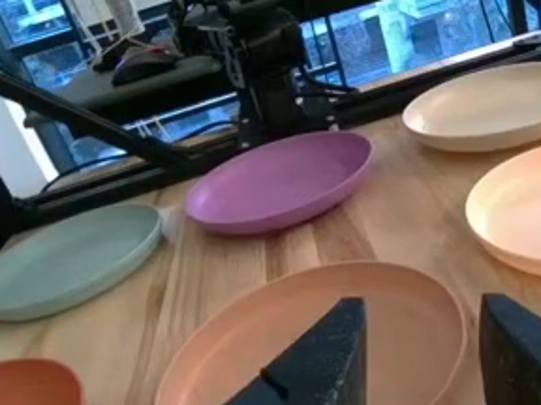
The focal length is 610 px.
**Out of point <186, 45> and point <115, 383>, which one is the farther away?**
Looks like point <186, 45>.

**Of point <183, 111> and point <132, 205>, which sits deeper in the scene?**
That's point <183, 111>.

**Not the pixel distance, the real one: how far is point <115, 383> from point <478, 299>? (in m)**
My estimate is 0.253 m.

